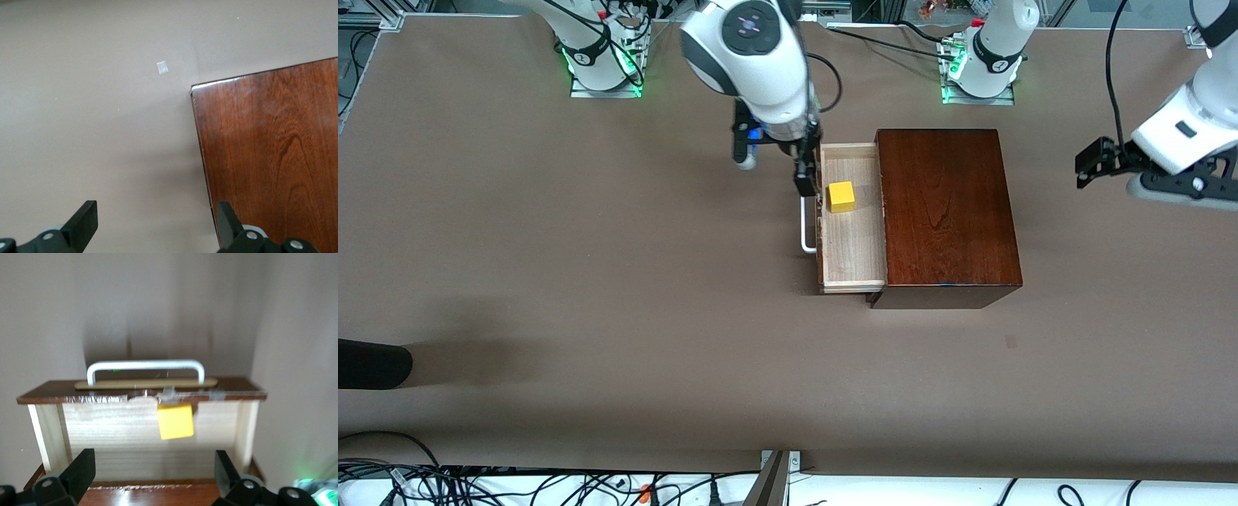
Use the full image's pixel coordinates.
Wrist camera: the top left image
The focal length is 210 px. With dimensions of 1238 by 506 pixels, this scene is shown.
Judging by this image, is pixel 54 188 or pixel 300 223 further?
pixel 54 188

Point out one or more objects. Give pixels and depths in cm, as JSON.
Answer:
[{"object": "box", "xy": [274, 158], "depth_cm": 34.9}]

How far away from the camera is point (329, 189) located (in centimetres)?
35.2

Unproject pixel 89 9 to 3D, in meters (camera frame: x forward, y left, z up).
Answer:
(0.536, 0.214, 0.315)

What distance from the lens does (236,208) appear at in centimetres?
36.5

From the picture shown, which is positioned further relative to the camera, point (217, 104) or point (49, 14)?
point (49, 14)

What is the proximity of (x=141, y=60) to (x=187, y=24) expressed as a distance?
0.490 ft

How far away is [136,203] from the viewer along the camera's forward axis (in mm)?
599

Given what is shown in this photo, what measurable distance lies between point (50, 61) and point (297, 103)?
1.983ft

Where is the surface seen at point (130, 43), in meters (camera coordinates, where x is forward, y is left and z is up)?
(0.541, 0.106, 0.225)

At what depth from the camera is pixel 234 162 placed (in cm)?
35.4

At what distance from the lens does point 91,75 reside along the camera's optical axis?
0.56 metres

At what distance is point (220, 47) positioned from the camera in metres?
0.53

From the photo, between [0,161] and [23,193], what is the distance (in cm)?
11.8

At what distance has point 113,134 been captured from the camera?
0.58 m

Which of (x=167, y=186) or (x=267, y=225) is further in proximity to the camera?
(x=167, y=186)

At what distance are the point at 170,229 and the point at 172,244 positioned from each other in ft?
0.16

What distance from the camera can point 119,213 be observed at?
607mm
